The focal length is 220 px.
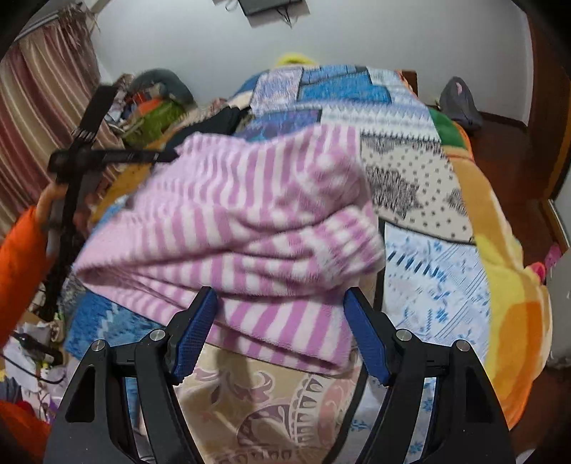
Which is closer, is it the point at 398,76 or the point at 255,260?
the point at 255,260

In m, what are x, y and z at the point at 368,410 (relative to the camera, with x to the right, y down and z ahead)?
(0.060, 0.115, 0.103)

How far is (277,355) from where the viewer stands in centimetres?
11.3

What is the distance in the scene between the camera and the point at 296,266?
4.46 inches

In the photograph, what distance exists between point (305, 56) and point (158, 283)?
1647mm

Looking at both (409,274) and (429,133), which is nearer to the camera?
(409,274)

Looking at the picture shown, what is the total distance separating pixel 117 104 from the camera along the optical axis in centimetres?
128.0

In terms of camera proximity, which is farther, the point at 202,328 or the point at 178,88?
the point at 178,88

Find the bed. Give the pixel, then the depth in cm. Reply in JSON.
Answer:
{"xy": [428, 250], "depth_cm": 18.1}

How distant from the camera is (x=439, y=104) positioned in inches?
41.16

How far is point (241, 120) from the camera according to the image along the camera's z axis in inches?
19.63

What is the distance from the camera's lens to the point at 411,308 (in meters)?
0.147

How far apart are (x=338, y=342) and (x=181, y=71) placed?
2.019m

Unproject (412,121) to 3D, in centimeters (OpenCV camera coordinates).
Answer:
(25.2, -21.8, 31.6)

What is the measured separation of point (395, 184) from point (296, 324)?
0.761 ft

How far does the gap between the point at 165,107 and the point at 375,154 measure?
1778 mm

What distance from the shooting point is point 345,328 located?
0.111 metres

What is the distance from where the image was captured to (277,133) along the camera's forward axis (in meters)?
0.373
